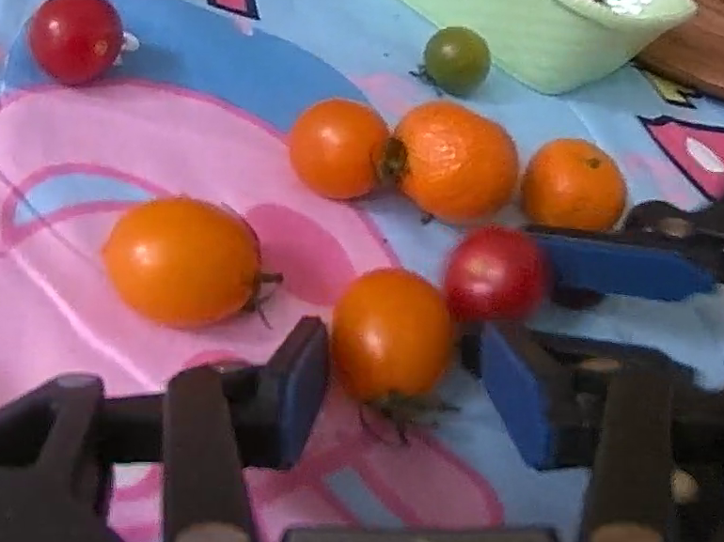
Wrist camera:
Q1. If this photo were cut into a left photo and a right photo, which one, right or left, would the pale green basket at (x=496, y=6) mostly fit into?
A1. right

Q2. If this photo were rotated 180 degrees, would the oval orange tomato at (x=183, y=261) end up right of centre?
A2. yes

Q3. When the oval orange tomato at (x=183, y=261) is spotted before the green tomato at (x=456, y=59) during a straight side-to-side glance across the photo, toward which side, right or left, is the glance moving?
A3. right

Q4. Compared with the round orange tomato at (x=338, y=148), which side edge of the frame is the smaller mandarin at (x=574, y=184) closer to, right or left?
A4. right

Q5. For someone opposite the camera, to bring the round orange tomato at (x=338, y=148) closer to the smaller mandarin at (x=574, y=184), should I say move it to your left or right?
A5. left

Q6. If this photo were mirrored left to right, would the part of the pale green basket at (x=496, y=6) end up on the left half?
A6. yes

